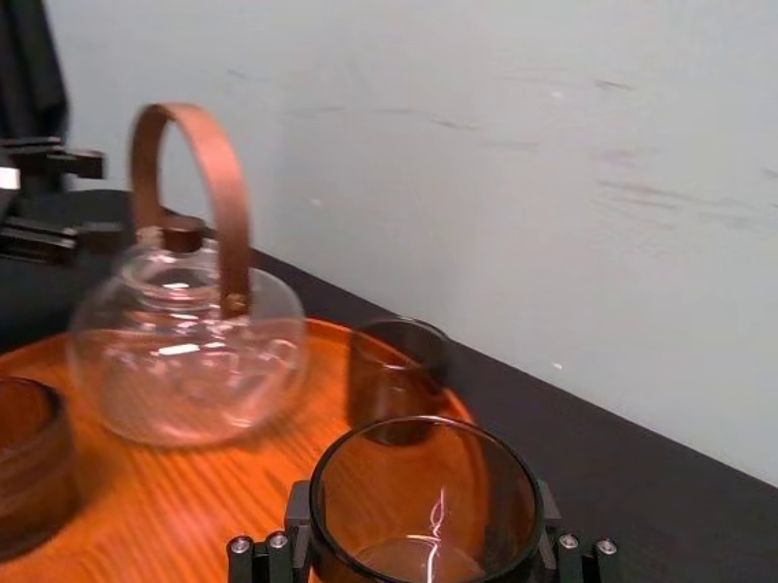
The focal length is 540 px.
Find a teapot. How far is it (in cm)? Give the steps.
Position in the image: (185, 344)
Edge pixels: (156, 446), (242, 174)
Apparent size = sqrt((242 - 156)**2 + (446 - 174)**2) = 285 px
Actual size ~ 15.9 cm
Distance = focal length * actual size / apparent size = 540 * 15.9 / 285 = 30.1 cm
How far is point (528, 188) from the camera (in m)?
0.411
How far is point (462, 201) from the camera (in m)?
0.453
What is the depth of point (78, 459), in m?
0.306
